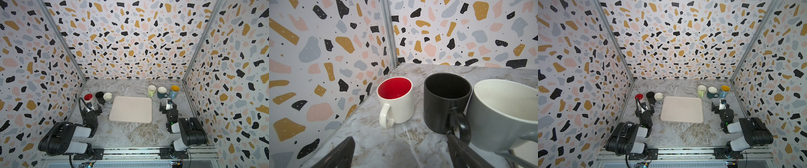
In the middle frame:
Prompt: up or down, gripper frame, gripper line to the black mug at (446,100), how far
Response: 0.006 meters up.

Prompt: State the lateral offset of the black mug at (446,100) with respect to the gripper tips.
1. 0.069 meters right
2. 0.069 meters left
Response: 1

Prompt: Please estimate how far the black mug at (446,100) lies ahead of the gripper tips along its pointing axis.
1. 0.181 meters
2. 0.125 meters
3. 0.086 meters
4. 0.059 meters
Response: 4

